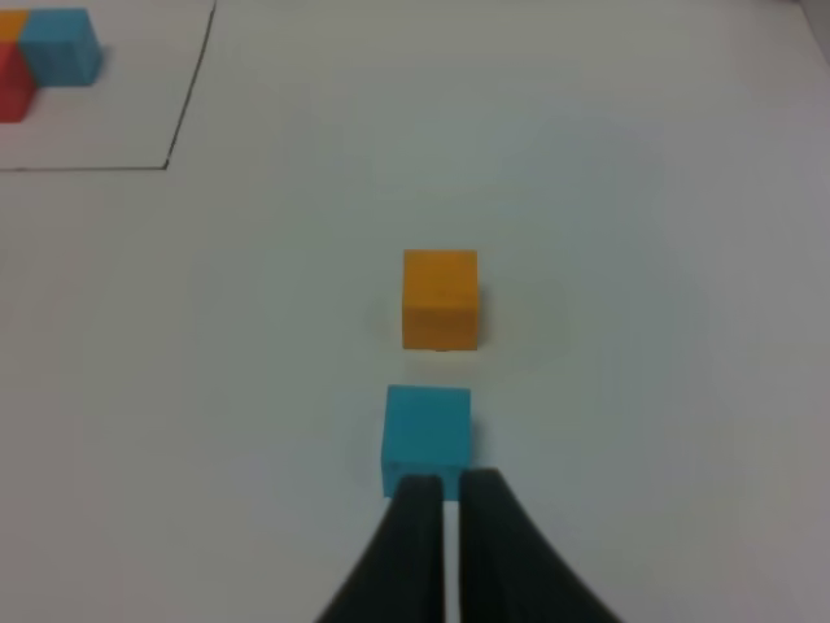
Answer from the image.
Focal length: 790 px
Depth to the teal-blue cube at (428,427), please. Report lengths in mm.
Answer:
Roughly 371mm from the viewpoint.
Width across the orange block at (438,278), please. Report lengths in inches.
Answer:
I'd put it at 1.5in.
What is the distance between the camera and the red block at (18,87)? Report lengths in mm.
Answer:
Roughly 556mm.
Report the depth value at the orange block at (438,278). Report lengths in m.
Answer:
0.425m from the camera.
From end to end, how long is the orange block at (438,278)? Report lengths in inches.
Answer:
Around 2.2in long.
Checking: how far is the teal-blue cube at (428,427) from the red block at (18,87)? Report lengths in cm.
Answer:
The distance is about 39.9cm.
